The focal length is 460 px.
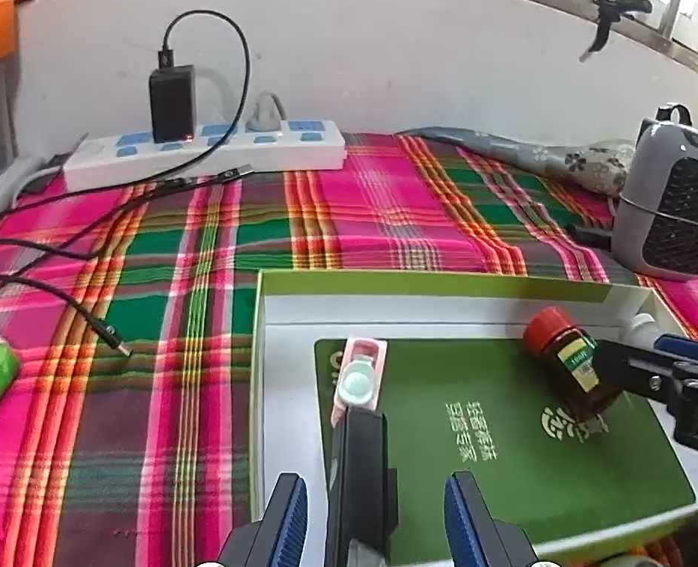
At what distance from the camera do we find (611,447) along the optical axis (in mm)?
193

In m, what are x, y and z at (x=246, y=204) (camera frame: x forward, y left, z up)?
(0.342, 0.077, 0.061)

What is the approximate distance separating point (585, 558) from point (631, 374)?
7.3cm

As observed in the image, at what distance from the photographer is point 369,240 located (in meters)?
0.300

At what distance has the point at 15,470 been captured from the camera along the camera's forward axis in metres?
0.155

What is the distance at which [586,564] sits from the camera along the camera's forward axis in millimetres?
143

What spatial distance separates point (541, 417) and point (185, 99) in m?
0.363

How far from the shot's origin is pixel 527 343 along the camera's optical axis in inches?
9.31

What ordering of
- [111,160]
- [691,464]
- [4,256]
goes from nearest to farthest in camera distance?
[691,464]
[4,256]
[111,160]

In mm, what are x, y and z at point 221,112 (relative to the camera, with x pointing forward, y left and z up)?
(486, 143, 198)

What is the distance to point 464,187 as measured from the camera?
0.418 m

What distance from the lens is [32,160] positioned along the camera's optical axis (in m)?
0.443

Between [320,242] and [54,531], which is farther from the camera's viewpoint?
[320,242]

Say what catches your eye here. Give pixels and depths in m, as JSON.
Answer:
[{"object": "red cap", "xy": [549, 330], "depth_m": 0.224}, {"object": "tray", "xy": [449, 286], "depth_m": 0.236}, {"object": "black rectangular block", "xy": [363, 479], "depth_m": 0.146}, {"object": "mint disc", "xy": [360, 378], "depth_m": 0.186}]

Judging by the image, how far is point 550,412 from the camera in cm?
20.7

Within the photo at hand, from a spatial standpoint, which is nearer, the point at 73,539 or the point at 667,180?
the point at 73,539

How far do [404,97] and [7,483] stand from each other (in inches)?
20.10

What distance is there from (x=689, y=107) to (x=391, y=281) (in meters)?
0.618
